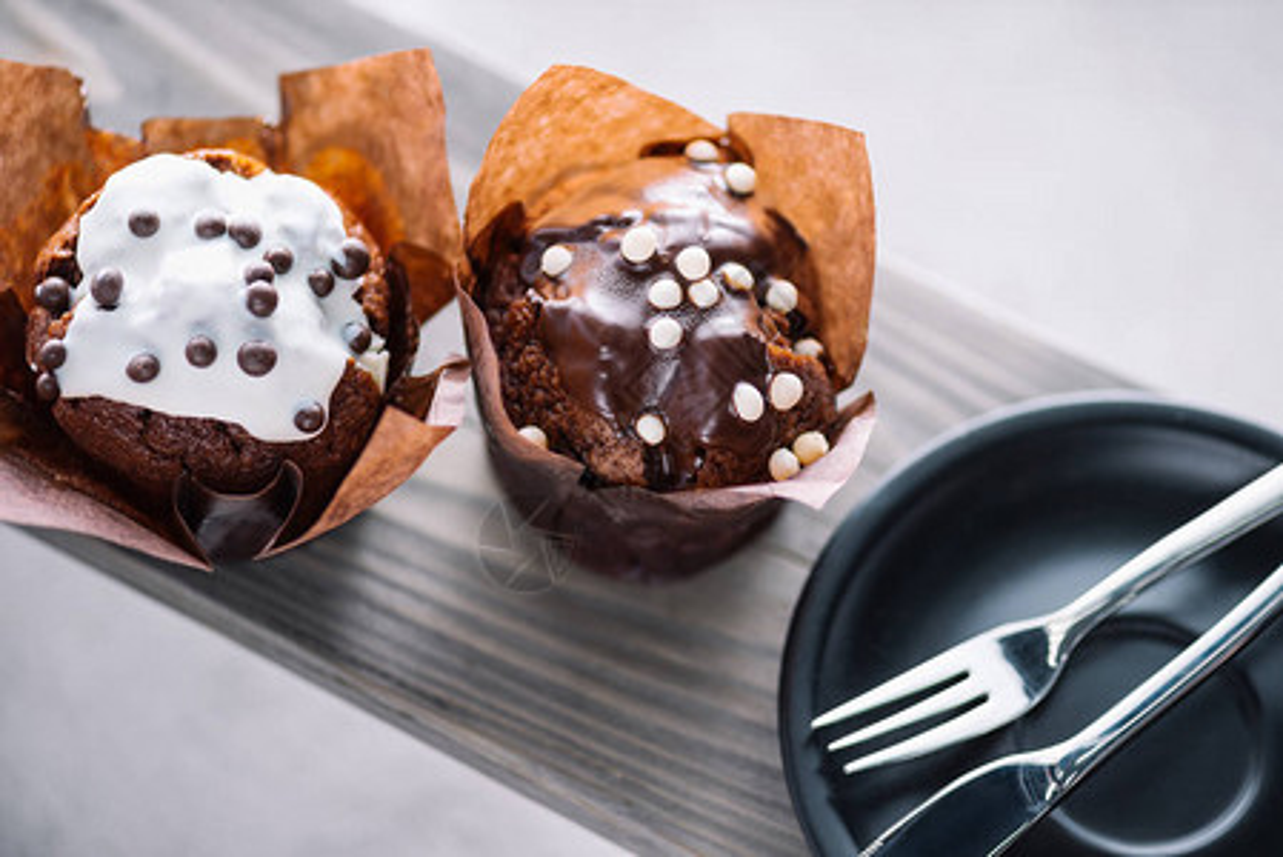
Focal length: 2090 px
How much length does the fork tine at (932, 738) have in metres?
about 0.033 meters

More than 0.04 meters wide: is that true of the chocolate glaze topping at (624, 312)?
yes

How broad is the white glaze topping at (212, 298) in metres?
about 0.059 meters

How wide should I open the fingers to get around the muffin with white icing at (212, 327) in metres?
about 0.066 meters

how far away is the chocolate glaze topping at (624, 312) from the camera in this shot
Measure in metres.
about 0.382 meters

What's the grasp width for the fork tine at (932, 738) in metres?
about 0.004 meters

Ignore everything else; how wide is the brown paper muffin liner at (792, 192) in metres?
about 0.078 meters

